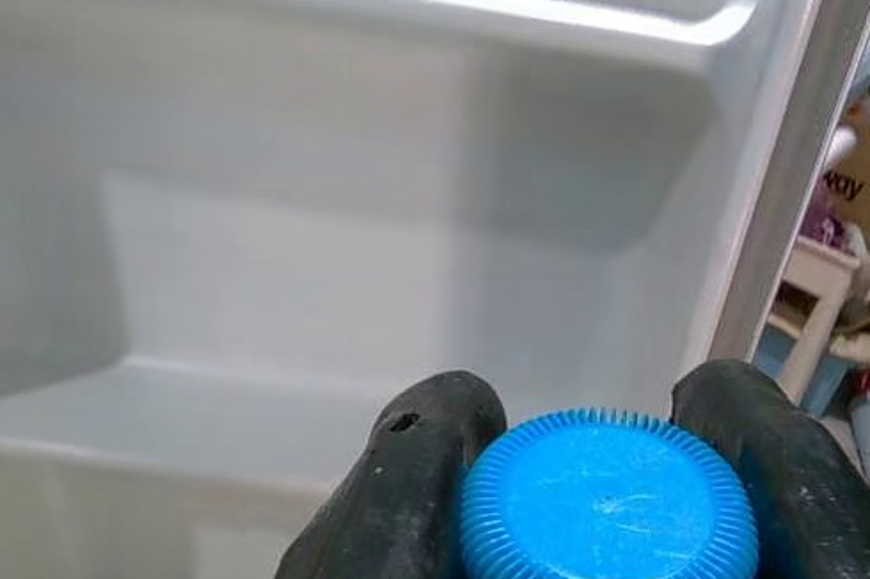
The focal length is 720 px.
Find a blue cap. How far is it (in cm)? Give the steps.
Location: (608, 528)
Edges: (466, 571), (753, 571)
Size in pixels = 753 - 466 = 287 px
Real size ~ 2.7 cm
Depth = focal length * real size / size in pixels = 720 * 2.7 / 287 = 6.8 cm
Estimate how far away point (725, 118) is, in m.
0.24
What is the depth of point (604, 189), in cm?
29.8
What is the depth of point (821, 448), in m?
0.07
